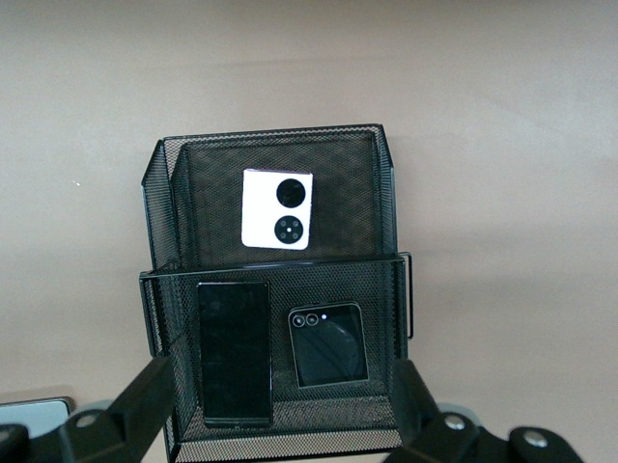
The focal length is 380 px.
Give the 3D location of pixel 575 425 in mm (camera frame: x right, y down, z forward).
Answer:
(381, 279, 536)

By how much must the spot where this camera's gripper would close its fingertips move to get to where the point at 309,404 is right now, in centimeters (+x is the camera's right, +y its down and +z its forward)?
(0.8, 15.0, 29.1)

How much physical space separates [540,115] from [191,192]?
459 millimetres

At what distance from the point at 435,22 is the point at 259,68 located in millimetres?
224

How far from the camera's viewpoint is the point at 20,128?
18.60 inches

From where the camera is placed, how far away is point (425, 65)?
0.464 meters

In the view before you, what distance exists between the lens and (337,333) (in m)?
0.365

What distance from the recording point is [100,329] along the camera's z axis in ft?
1.678

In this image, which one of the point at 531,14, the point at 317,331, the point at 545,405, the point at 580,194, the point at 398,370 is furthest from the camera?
the point at 545,405

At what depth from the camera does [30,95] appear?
0.467m

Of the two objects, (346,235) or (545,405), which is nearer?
(346,235)

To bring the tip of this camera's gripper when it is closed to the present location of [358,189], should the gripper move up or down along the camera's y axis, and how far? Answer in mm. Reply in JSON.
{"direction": "up", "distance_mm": 116}

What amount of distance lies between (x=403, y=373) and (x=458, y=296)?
41.1cm

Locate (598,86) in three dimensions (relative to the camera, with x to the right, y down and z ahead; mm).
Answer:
(363, -186, 469)

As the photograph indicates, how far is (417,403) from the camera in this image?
0.116m

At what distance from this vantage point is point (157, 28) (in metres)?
0.456

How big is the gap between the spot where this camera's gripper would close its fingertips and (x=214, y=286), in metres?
0.216

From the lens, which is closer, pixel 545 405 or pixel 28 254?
pixel 28 254

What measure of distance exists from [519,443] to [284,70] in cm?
45.8

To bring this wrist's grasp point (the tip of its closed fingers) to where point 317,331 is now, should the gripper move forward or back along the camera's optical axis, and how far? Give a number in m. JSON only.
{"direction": "forward", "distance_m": 0.202}

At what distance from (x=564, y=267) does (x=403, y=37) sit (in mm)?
372

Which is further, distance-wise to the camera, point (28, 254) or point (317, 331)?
point (28, 254)

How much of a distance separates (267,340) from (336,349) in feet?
0.225

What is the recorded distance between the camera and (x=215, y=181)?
0.483 m

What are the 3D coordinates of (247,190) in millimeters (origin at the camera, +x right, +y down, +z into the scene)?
(-69, -46, 403)

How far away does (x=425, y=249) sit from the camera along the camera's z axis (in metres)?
0.498

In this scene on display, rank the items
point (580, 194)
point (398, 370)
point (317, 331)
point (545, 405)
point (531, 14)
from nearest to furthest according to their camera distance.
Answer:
point (398, 370) < point (317, 331) < point (531, 14) < point (580, 194) < point (545, 405)
